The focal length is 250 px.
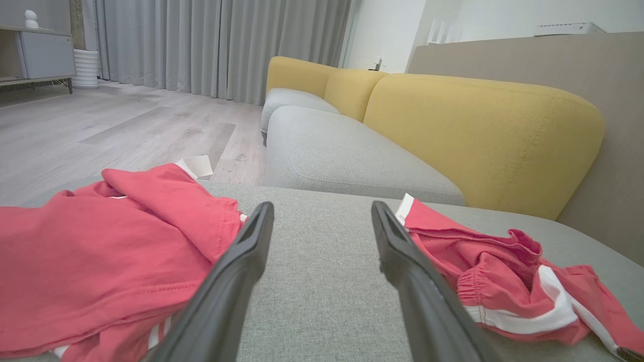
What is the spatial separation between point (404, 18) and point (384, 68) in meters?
0.382

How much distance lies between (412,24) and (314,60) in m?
1.920

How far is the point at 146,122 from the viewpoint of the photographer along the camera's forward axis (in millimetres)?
1794

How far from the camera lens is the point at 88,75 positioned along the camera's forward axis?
2.306 metres

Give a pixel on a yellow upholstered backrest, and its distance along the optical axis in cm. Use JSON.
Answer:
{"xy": [478, 136], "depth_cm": 77.4}

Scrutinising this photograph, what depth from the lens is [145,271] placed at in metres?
0.160

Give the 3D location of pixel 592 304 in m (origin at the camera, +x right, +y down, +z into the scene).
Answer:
(0.276, 0.116, 0.235)

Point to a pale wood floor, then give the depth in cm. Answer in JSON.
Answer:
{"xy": [126, 126], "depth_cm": 162.1}

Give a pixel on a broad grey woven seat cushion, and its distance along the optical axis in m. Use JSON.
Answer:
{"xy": [322, 281], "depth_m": 0.239}

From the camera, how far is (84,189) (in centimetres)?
23.0

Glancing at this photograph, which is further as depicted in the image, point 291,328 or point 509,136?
point 509,136

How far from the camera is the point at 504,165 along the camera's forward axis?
68.7cm

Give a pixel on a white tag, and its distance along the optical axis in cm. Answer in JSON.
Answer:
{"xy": [196, 165], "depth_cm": 29.5}

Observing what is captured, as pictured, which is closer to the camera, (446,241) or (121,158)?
(446,241)

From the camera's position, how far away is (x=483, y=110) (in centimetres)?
77.0

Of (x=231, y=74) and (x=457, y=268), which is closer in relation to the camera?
(x=457, y=268)

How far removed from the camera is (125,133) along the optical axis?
150.8 centimetres

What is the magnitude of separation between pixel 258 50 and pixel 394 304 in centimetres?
367.0

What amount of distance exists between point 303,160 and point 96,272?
547mm

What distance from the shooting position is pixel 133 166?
1156 mm

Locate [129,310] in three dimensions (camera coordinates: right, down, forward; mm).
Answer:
(-116, 72, 142)
